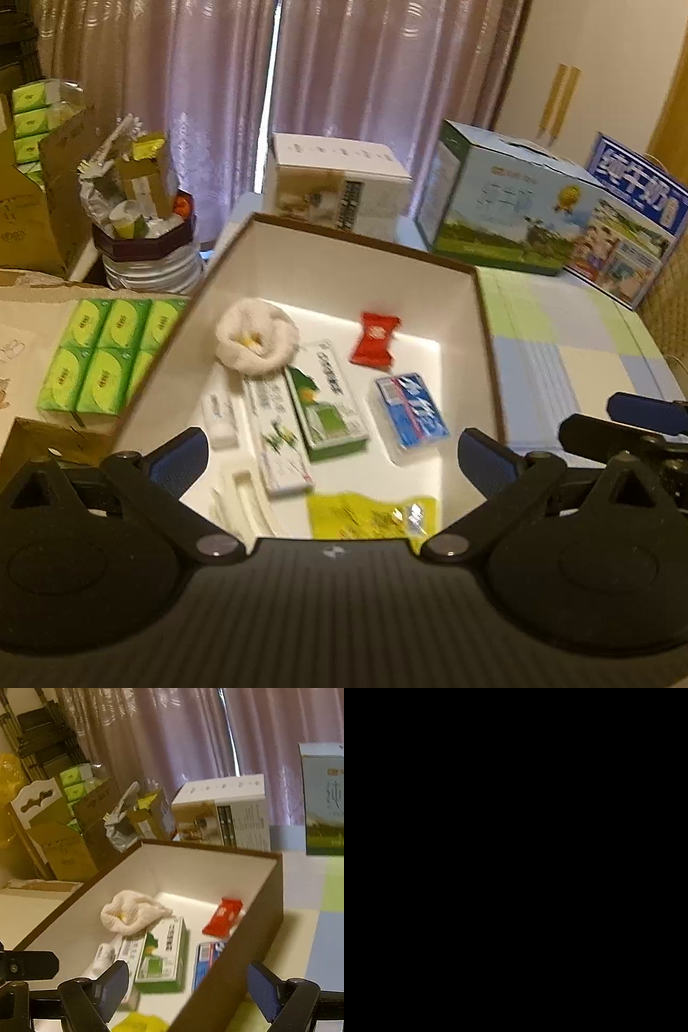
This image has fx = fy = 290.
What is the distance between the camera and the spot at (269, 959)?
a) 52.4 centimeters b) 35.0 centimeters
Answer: b
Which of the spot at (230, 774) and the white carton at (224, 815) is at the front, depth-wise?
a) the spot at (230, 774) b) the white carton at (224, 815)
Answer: b
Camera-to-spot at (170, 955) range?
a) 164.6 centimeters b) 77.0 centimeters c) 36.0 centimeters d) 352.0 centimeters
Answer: c
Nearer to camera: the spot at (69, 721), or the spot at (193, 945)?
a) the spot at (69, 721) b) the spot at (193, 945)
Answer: b
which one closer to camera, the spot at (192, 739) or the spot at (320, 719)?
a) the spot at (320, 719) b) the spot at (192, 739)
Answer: a
